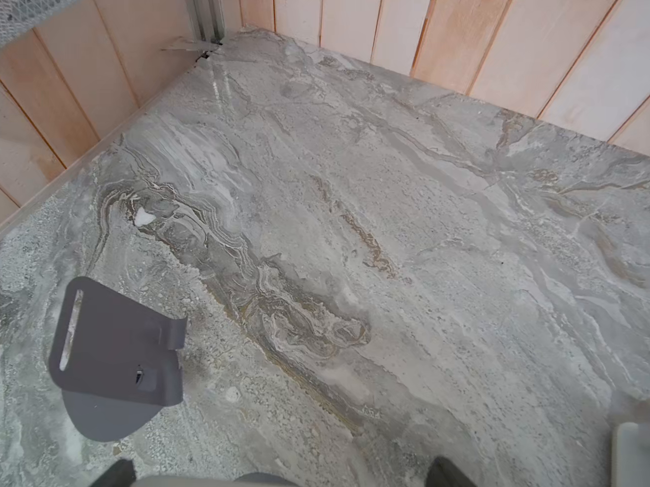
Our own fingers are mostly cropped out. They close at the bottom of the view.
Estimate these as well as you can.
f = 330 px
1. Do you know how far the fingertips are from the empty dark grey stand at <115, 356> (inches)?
5.4 inches
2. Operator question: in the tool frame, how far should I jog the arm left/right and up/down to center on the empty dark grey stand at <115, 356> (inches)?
3.7 inches left, 1.4 inches down
